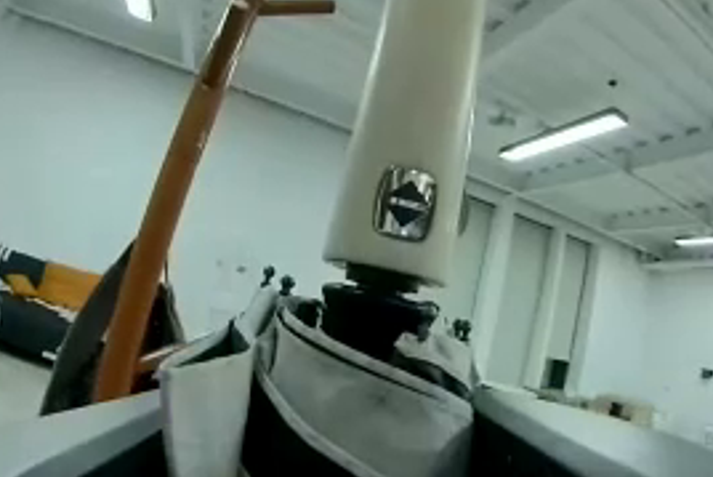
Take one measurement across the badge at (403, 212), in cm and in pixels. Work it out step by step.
Actual span ≈ 1.9 cm
Endpoints: (400, 238), (410, 169)
Span in the image = √((410 - 400)² + (238 - 169)²) = 70 px
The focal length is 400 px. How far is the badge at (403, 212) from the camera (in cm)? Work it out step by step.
Distance from the camera = focal length · actual span / span in the image = 400 · 1.9 / 70 = 10.9 cm
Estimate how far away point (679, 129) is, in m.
2.538
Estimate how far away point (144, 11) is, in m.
2.361
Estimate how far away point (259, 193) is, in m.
3.539
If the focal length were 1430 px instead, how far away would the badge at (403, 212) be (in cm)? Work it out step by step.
Distance from the camera = focal length · actual span / span in the image = 1430 · 1.9 / 70 = 38.8 cm
